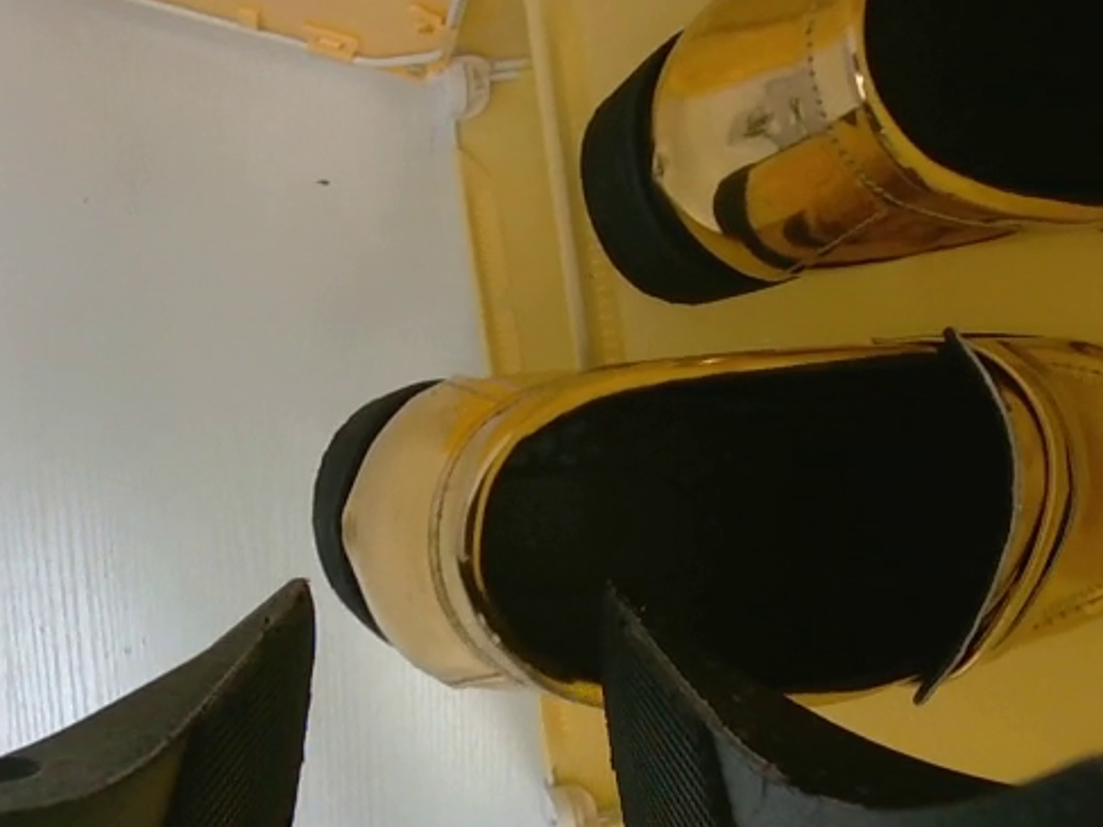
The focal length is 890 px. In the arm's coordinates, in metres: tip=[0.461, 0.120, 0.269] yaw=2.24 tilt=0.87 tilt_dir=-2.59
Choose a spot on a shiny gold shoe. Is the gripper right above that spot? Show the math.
Shiny gold shoe: at (943, 84)
Spot straight below the gripper: (451, 594)
Gap right in the image: about 0.096 m
Gap up in the image: about 0.094 m
Image right, in the arm's axes = (cos(yaw), sin(yaw)) = (cos(2.24), sin(2.24)) = (-0.620, 0.784)
Image up, in the arm's axes = (-sin(yaw), cos(yaw)) = (-0.784, -0.620)
Move = gap right * image right + gap up * image up = 0.096 * (-0.620, 0.784) + 0.094 * (-0.784, -0.620) = (-0.133, 0.017) m
Goal = tip + move = (0.461, 0.120) + (-0.133, 0.017) = (0.328, 0.137) m
Distance to move = sqrt((-0.133)^2 + 0.017^2) = 0.134 m
Lined up (within 0.02 m)? 0.134 >= 0.02, so no
